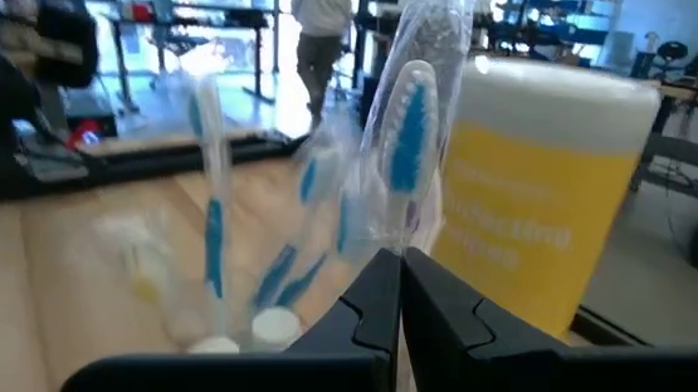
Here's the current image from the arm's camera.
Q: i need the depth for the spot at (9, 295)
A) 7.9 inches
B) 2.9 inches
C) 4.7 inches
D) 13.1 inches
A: D
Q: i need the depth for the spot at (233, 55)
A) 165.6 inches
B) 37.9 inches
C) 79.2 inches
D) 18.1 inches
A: A
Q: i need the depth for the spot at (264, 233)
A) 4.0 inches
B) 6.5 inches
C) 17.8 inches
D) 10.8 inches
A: C
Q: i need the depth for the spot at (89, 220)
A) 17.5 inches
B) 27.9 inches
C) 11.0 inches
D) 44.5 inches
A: A
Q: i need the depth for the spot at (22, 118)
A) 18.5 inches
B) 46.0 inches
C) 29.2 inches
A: A
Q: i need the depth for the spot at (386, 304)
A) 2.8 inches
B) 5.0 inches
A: A
